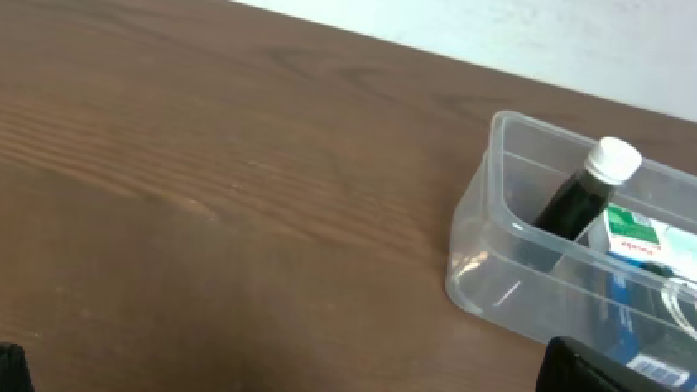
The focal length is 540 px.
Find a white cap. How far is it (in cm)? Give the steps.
Position in the image: (611, 162)
Opposite edges: (600, 179), (627, 143)
Apparent span = √((627 - 600)² + (179 - 143)²) = 45 px
Real span ≈ 3.0 cm
Depth = focal length × real span / apparent span = 540 × 3.0 / 45 = 36.0 cm
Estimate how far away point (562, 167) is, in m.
0.42
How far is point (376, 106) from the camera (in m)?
0.56
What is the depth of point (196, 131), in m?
0.47
